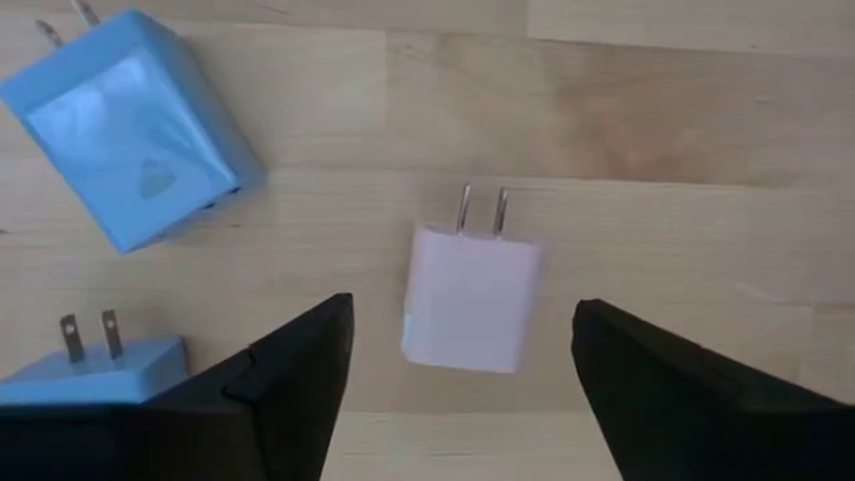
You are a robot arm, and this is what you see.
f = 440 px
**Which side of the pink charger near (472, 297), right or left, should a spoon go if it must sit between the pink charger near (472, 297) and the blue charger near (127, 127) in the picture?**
Left

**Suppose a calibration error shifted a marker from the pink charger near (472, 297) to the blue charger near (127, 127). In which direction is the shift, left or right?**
Left

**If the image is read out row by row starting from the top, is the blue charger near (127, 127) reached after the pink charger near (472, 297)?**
No

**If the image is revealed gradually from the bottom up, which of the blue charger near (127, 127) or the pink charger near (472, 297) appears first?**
The pink charger

